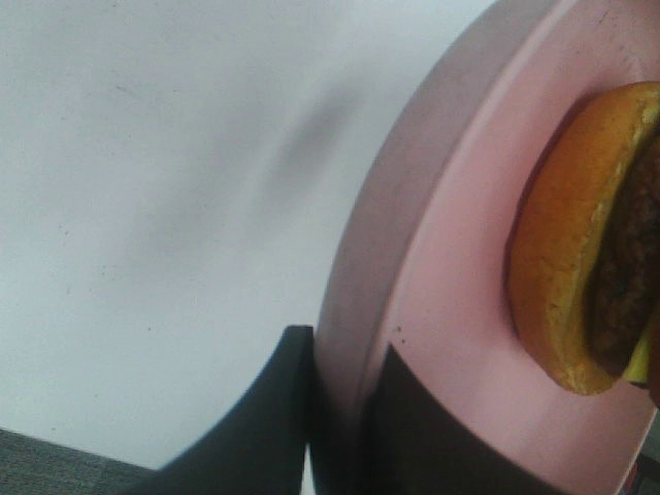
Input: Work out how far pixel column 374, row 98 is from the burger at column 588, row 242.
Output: 18.3 centimeters
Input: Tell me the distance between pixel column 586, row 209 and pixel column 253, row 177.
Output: 16.1 centimeters
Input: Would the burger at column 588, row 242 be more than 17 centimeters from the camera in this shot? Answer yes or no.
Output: No
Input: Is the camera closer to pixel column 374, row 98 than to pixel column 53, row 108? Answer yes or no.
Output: No
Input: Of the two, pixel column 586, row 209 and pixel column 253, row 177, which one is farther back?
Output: Pixel column 253, row 177
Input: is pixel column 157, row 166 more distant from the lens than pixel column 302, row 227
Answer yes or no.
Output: No
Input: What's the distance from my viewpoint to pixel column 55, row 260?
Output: 20.8 centimeters
